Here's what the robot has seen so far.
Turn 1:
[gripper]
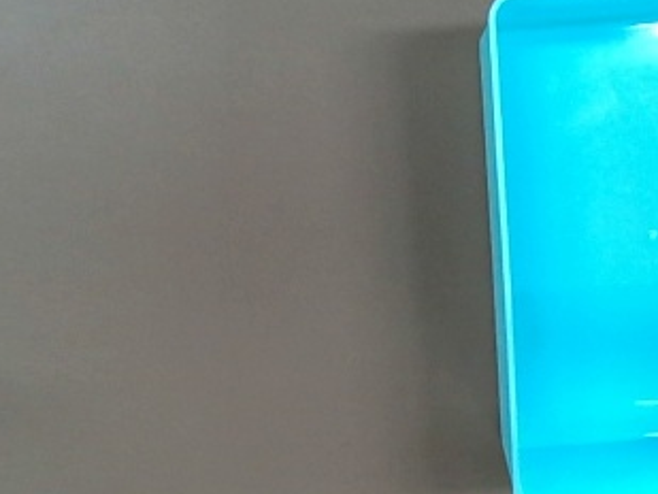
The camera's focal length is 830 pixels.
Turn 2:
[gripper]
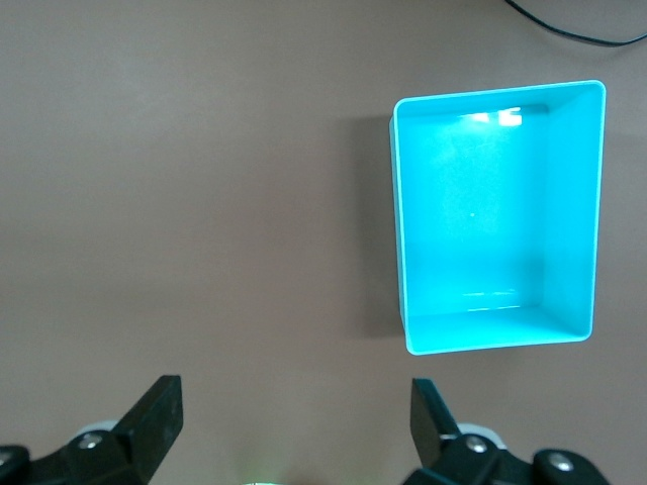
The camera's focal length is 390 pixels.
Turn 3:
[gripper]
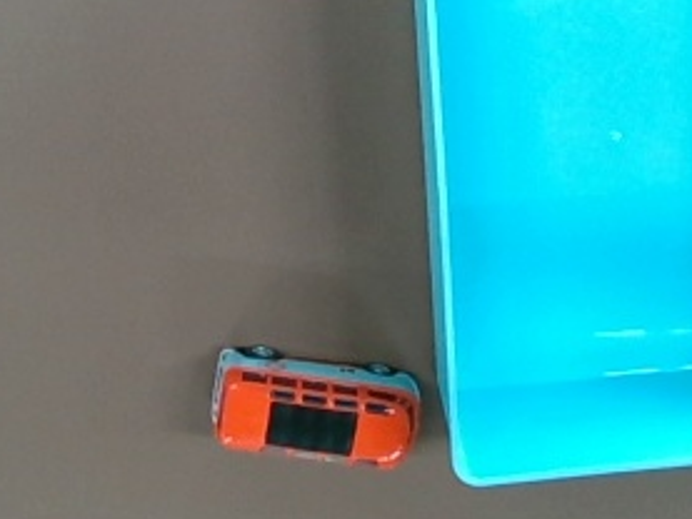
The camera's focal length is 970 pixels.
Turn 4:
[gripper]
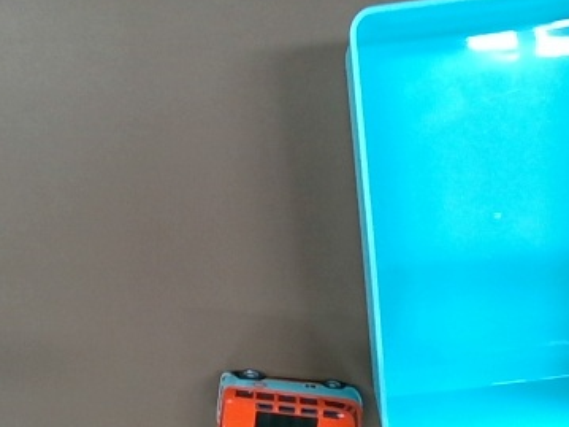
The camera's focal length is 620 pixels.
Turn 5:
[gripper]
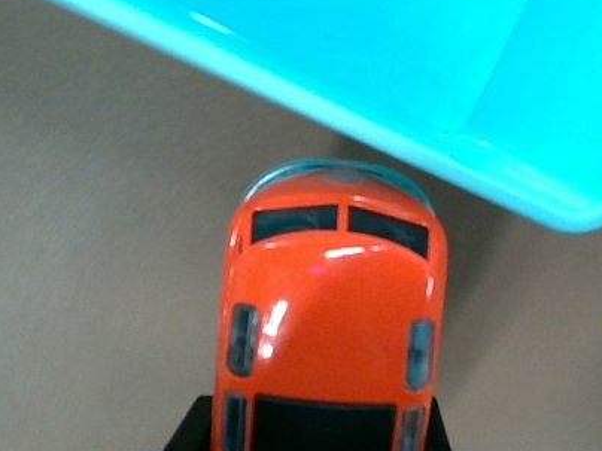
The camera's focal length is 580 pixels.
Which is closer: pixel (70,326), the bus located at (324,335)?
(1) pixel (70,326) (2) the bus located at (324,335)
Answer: (2)
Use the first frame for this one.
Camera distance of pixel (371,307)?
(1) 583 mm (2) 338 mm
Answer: (1)
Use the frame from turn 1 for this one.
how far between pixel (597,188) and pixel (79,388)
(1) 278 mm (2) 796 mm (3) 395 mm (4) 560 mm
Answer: (3)
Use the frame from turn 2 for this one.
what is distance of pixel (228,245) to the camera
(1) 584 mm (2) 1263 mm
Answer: (1)
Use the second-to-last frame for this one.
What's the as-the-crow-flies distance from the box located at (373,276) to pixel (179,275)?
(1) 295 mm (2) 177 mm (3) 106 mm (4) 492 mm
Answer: (2)
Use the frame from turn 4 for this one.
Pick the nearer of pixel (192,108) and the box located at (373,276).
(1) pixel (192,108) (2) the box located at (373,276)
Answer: (2)
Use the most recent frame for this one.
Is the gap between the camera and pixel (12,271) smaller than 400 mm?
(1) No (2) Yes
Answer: (2)
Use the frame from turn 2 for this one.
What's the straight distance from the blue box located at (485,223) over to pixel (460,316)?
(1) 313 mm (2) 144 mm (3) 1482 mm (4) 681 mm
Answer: (2)
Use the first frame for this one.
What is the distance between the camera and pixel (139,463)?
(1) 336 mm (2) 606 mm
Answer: (2)
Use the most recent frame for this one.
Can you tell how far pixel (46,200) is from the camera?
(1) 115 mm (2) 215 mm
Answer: (2)
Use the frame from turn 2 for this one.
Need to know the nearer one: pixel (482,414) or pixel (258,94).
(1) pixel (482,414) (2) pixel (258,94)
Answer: (2)
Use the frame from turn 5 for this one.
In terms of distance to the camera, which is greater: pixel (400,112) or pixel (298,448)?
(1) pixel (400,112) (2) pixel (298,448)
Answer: (1)
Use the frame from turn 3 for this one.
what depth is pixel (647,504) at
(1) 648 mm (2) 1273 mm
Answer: (1)
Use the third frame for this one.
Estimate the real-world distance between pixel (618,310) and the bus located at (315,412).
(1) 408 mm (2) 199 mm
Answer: (2)
